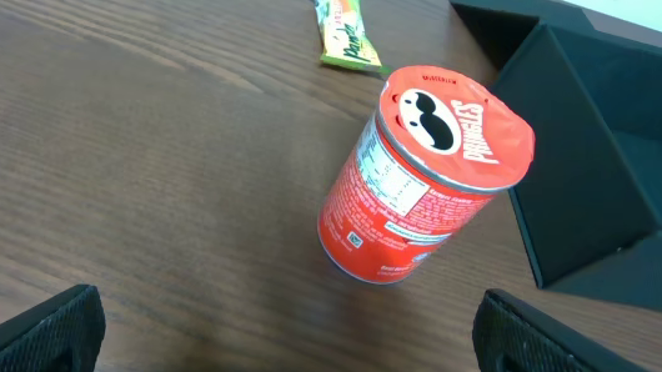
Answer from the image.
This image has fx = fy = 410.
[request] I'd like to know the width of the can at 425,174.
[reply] 6.0 cm
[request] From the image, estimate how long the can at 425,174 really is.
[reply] 11.6 cm
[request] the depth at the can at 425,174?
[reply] 16.0 cm
